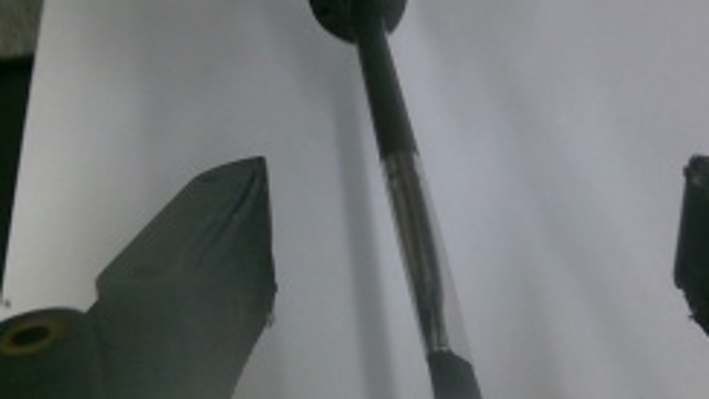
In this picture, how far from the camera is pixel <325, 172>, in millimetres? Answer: It's roughly 196 millimetres from the lens.
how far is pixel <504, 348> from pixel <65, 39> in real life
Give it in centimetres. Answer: ~18.3 centimetres
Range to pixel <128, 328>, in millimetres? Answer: 74 millimetres or so.
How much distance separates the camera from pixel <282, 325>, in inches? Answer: Approximately 7.2 inches.
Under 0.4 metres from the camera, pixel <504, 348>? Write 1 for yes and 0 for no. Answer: 1
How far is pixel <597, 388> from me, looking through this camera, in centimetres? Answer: I'd say 16.2 centimetres.
